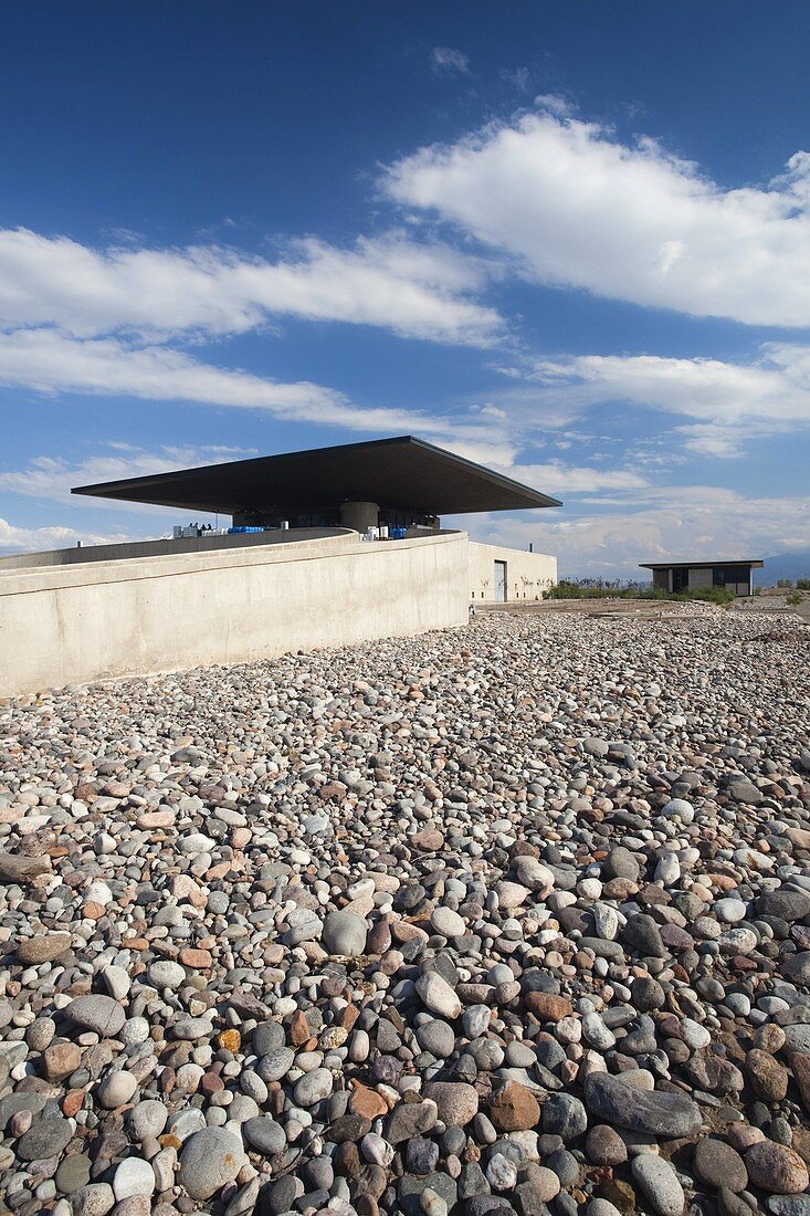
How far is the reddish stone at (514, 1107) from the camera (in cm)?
294.3
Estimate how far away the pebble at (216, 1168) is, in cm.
271.3
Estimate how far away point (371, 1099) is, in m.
2.984
